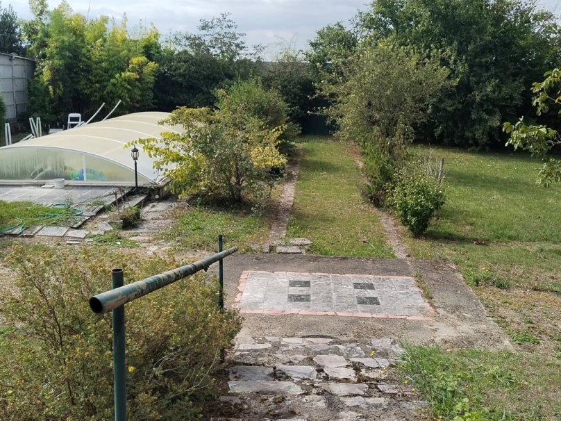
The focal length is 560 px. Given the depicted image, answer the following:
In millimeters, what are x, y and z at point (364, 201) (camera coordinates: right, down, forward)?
(1944, -202, 12809)

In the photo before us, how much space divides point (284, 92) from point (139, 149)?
42.1 ft

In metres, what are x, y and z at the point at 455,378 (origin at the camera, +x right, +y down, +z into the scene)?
(1.30, 1.25, 4.13)

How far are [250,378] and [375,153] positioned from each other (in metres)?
9.02

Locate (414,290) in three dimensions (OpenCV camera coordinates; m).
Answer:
(1.77, 1.06, 7.33)

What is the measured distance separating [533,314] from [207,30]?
22116 millimetres

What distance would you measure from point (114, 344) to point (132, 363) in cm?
97

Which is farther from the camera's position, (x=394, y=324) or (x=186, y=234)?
(x=186, y=234)

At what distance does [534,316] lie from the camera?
6540 millimetres

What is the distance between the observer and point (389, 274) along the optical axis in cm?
801

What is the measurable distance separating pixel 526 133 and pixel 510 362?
3.06 metres

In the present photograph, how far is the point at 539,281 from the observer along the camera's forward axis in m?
7.87

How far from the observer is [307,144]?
23690mm

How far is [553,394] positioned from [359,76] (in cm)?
1140

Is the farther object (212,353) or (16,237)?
(16,237)

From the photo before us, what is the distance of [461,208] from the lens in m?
12.4

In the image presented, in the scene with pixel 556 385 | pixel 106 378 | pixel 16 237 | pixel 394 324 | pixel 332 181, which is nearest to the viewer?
pixel 106 378

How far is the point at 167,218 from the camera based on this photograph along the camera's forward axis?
34.9ft

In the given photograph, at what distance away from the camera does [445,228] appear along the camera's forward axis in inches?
418

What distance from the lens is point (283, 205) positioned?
12319 millimetres

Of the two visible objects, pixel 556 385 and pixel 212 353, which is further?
pixel 556 385

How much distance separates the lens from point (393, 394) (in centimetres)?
404

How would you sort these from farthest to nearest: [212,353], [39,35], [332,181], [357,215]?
[39,35] → [332,181] → [357,215] → [212,353]
